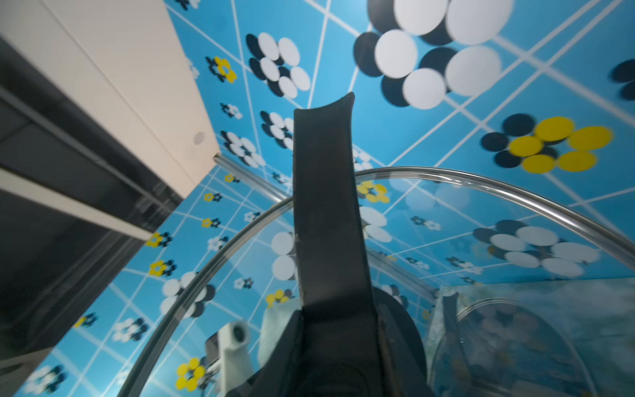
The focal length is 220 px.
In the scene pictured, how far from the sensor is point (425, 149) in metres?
0.374

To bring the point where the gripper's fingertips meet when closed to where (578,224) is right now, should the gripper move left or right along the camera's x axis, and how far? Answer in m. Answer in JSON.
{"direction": "right", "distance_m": 0.155}

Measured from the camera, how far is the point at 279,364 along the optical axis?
65mm

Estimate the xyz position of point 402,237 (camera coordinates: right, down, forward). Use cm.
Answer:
(20.8, 11.3, 63.2)

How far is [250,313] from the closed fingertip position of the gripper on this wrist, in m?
0.748

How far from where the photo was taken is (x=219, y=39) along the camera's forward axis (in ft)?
1.450

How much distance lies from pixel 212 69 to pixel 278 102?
19.6cm

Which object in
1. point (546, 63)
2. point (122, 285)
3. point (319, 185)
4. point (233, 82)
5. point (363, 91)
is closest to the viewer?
point (319, 185)

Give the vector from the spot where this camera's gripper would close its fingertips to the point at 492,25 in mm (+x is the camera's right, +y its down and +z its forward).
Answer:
(160, -206, 123)

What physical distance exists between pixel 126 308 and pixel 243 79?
719 millimetres

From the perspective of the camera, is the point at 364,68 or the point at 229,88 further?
the point at 229,88

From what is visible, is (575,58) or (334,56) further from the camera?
(334,56)

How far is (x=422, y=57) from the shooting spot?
271mm

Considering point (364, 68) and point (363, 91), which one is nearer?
point (364, 68)

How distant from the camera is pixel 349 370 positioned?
7.6 cm

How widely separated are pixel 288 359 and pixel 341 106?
11.3 centimetres

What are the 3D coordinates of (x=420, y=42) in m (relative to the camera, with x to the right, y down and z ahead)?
(0.105, -0.166, 0.260)

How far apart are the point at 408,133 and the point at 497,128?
0.119 meters

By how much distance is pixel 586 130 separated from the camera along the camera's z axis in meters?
0.244

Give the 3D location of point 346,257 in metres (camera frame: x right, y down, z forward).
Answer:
(0.007, 0.025, 0.094)

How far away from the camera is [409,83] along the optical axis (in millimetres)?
303

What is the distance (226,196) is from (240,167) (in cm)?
12.3

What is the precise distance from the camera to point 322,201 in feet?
0.341

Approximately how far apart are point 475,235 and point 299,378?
1.670ft

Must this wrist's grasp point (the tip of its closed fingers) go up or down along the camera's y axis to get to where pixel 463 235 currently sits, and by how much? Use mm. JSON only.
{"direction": "down", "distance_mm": 33}

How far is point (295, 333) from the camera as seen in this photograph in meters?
0.077

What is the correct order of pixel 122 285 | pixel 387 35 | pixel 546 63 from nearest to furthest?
pixel 546 63, pixel 387 35, pixel 122 285
